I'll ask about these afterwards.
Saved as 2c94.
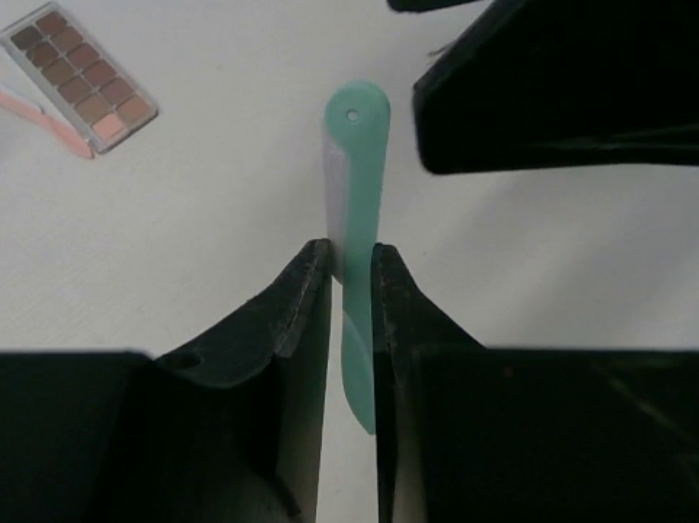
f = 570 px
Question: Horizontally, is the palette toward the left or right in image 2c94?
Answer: left

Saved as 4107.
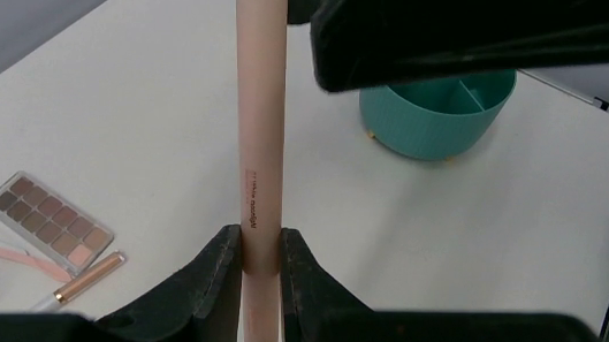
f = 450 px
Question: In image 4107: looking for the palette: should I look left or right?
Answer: left

